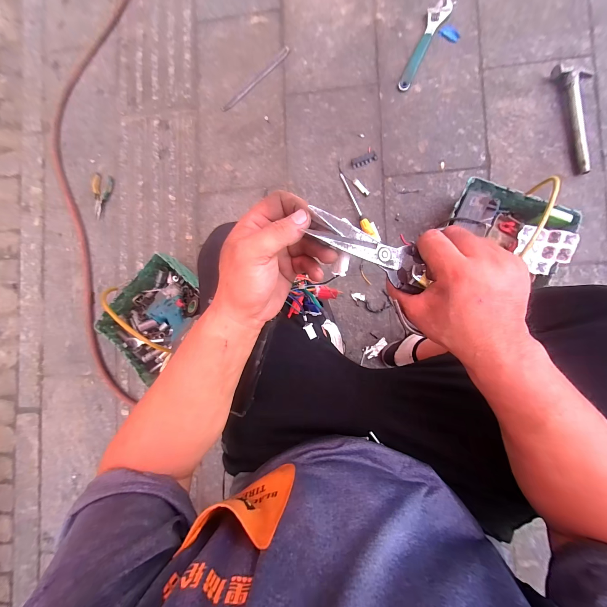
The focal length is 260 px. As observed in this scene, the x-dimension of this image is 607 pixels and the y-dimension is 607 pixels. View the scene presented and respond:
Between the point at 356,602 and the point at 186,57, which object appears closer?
the point at 356,602

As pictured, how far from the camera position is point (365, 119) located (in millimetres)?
822

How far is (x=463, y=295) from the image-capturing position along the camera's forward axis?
0.22 meters

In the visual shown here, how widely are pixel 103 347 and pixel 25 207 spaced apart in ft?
2.11

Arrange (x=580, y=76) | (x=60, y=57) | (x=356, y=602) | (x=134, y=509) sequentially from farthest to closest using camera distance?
(x=60, y=57)
(x=580, y=76)
(x=134, y=509)
(x=356, y=602)

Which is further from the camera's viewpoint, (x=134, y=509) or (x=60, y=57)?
(x=60, y=57)

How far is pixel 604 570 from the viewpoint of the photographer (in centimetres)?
21.4

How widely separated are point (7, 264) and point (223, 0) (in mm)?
1254

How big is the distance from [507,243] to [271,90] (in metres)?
0.88

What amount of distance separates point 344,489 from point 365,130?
0.94 metres

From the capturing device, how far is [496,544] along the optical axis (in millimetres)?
343

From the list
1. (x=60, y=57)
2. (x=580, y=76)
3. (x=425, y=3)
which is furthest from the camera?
(x=60, y=57)

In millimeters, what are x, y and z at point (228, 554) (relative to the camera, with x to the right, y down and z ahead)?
(-64, 218, 222)

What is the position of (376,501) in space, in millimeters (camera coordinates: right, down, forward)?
(78, 212, 275)

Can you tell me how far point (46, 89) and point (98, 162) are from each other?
16.32 inches

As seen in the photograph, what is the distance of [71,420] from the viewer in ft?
2.96

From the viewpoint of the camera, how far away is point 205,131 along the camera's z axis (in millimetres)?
889

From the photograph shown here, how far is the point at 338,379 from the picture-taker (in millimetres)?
383

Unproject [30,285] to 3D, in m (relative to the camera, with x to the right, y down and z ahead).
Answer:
(-1.012, -0.069, 0.953)

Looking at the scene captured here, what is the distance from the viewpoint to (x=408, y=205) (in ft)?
2.60

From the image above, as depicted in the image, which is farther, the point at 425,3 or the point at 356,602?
the point at 425,3

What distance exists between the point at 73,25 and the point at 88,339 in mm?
1230

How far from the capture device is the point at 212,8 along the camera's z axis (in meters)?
0.92
